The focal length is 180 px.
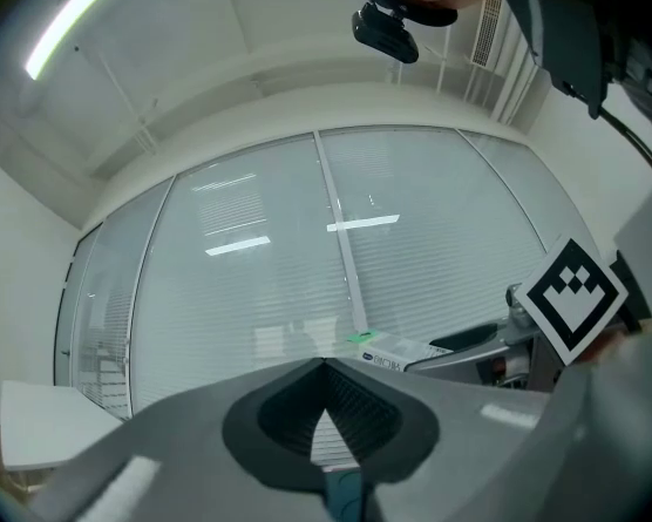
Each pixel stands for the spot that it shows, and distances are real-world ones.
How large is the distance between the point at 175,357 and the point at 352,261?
2.421ft

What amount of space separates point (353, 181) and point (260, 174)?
485 millimetres

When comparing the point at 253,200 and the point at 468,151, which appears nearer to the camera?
the point at 253,200

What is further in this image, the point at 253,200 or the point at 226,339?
the point at 253,200

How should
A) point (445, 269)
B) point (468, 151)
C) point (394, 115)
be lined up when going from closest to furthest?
point (445, 269) → point (468, 151) → point (394, 115)

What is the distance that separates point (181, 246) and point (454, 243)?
1.171 metres

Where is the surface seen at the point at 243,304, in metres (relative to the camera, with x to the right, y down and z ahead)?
(-0.281, 0.147, 0.554)

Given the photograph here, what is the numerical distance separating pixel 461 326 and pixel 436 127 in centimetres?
135.9

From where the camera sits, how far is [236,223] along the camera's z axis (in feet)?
2.340

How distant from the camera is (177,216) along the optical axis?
779mm

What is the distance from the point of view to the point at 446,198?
0.695 meters

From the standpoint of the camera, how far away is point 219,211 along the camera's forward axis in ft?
2.483

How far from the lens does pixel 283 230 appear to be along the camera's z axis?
2.217ft

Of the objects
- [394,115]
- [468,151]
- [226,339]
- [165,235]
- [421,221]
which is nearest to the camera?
[226,339]

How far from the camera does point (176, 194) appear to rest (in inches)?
34.39

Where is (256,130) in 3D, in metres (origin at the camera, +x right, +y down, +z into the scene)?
(-0.502, -0.962, 1.083)

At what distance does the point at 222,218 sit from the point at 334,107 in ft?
4.104

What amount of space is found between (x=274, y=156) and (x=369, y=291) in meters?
0.903

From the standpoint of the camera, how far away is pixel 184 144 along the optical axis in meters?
1.191

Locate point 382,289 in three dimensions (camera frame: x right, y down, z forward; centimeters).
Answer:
(18.4, 9.0, 55.1)

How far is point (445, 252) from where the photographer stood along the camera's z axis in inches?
23.06

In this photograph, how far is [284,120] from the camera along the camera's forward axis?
1119mm

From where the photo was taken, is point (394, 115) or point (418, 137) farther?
point (394, 115)
